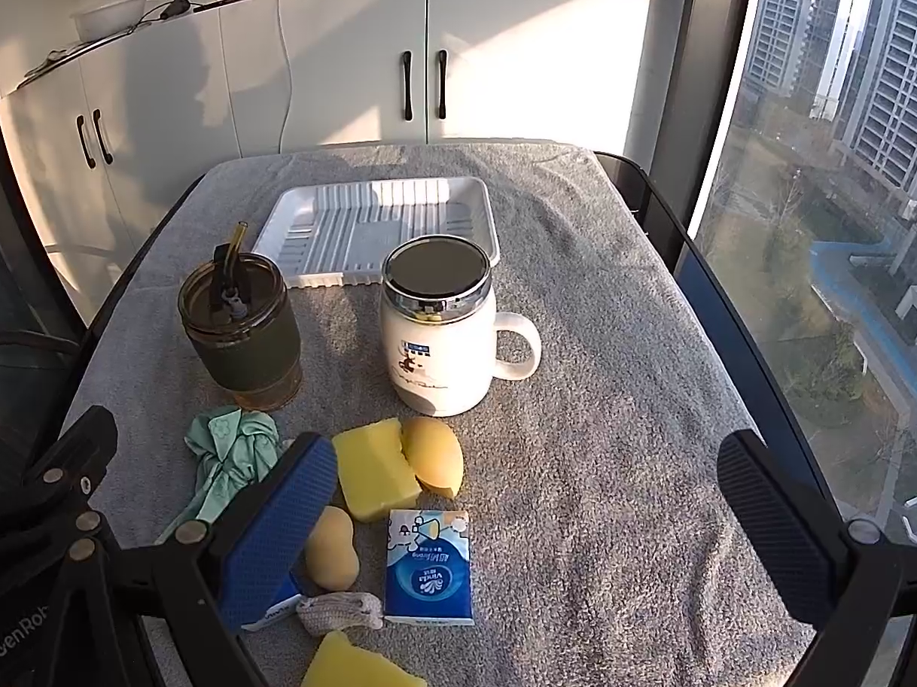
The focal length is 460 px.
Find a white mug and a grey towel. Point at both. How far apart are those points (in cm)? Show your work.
White mug: at (442, 325), depth ≈ 30.0 cm
Grey towel: at (626, 607), depth ≈ 25.5 cm
Offset across the image ≈ 22.5 cm
Depth offset = 30.0 − 25.5 = 4.5 cm
Distance = √(offset across the image² + depth offset²) = √(22.5² + 4.5²) = 22.9 cm
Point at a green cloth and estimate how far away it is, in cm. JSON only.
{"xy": [237, 447], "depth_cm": 27.5}
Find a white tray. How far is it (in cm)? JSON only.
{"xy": [325, 233], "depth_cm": 53.3}
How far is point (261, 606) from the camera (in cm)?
6.4
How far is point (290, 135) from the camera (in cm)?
75.7
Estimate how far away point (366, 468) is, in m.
0.291
